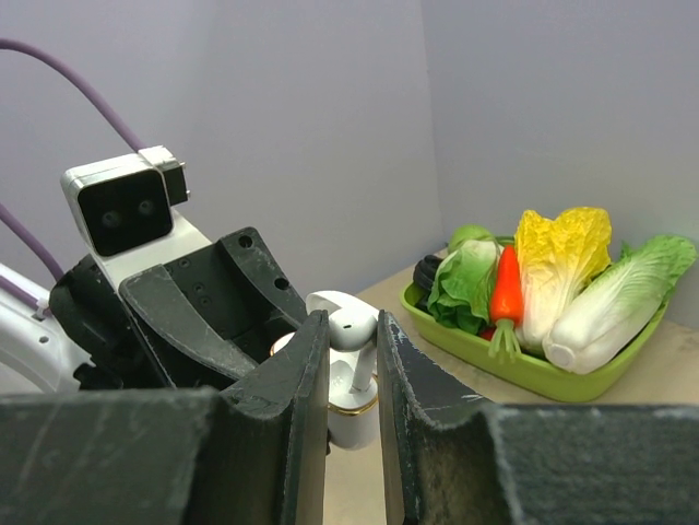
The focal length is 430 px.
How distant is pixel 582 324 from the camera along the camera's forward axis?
0.482 meters

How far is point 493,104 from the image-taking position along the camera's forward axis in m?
0.791

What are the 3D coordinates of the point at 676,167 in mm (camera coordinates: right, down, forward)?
(438, -139, 583)

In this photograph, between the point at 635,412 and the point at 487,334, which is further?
the point at 487,334

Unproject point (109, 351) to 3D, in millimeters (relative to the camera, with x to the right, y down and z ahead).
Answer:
(-163, 54, 280)

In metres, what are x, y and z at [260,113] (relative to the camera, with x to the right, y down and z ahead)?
(-0.167, -0.266, 0.731)

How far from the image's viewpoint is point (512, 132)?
2.555 ft

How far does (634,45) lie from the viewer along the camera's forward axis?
0.572 m

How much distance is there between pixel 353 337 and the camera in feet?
0.441

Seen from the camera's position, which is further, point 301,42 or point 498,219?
point 498,219

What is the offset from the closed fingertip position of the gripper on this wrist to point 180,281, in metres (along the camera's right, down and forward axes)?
(-0.088, -0.012, 0.067)

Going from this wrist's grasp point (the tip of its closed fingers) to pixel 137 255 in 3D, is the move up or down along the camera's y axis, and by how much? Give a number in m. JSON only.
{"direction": "up", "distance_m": 0.025}

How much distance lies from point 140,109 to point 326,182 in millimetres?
339

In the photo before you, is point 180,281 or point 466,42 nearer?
point 180,281

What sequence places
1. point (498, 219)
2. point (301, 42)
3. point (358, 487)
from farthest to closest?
point (498, 219)
point (301, 42)
point (358, 487)

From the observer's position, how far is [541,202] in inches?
30.94

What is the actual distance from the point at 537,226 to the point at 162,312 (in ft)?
1.761

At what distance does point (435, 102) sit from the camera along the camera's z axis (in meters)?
0.905

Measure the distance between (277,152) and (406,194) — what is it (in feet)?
1.041

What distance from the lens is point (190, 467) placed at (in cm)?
3.1

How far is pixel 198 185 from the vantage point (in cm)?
70.9

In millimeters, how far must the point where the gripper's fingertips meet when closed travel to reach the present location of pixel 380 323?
22

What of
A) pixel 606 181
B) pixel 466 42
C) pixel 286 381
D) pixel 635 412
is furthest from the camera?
pixel 466 42

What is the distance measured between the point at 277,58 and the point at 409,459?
0.781 metres

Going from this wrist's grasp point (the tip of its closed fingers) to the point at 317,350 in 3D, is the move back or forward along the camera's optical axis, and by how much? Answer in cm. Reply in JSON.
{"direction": "back", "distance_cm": 4.5}

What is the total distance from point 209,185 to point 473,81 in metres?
0.522

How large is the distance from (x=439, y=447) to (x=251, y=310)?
0.629 ft
